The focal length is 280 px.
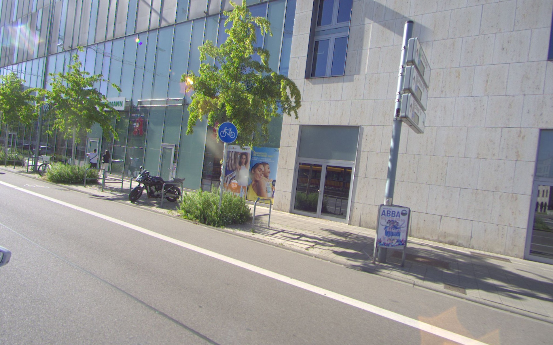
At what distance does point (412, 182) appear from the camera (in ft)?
31.1

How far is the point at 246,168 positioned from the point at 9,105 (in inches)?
709

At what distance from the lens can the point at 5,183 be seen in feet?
36.0

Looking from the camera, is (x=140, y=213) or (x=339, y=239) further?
(x=140, y=213)

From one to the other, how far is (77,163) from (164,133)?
4.52m

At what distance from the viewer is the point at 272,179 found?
12576 millimetres

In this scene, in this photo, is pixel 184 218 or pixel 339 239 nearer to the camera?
pixel 339 239

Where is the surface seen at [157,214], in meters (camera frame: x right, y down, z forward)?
(-3.75, 1.02, 8.85)

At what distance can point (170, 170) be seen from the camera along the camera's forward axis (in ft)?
52.6

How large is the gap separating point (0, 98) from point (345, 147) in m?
22.9

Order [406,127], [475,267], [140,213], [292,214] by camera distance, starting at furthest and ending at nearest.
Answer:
[292,214] → [406,127] → [140,213] → [475,267]

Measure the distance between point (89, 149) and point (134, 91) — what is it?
6163 millimetres

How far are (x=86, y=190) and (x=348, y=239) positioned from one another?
11.0 metres

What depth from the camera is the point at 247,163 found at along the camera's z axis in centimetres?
1331

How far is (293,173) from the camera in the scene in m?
11.7

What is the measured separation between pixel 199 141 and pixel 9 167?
43.8 ft

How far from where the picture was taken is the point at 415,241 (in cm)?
873

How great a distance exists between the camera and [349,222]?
10.5m

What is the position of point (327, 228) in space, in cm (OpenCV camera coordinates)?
(162, 153, 924)

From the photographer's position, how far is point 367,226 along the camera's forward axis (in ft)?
33.2

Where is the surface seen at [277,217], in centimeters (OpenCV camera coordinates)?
(-1, 132, 1045)

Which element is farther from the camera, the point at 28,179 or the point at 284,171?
the point at 28,179

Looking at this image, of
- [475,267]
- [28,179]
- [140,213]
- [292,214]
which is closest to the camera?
[475,267]
